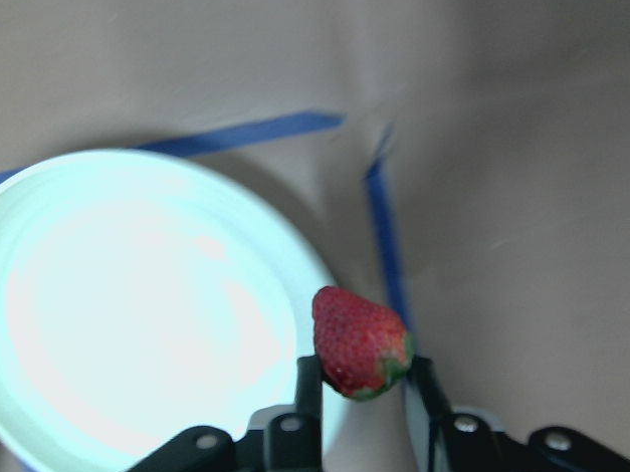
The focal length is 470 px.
in the picture how much farther away the point at (392, 171) is than the strawberry @ (358, 341) Answer: 7.5cm
How much extra depth does the point at (151, 181) have over the point at (172, 448)? Answer: 11.2cm
I'm trying to tell which is farther from the camera, the point at (348, 383) or the point at (220, 146). Answer: The point at (220, 146)
Work out how far the point at (179, 339) is from the camera's viewpoint. Answer: 24.9cm
I want to know how far the point at (34, 308) is from the camera. Answer: 24.7cm
